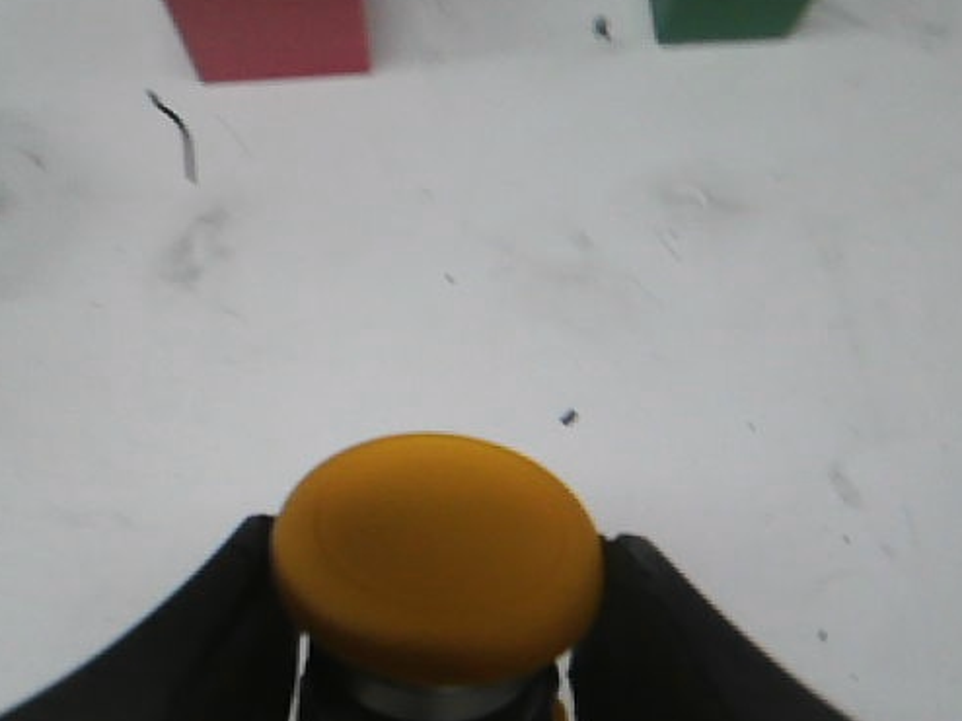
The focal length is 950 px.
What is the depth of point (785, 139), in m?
0.34
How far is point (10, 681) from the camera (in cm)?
28.8
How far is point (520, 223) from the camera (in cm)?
33.0
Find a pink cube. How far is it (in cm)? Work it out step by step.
Pixel: (256, 14)
Endpoints: (174, 18), (365, 18)
Size in the image = 365 - 174 = 191 px
Physical size ≈ 5.8 cm
Distance from the camera = focal length · physical size / size in the image = 950 · 5.8 / 191 = 28.8 cm
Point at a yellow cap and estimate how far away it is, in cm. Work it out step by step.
Pixel: (439, 560)
Endpoints: (273, 560), (600, 560)
Size in the image = 600 - 273 = 327 px
Physical size ≈ 3.6 cm
Distance from the camera = focal length · physical size / size in the image = 950 · 3.6 / 327 = 10.5 cm
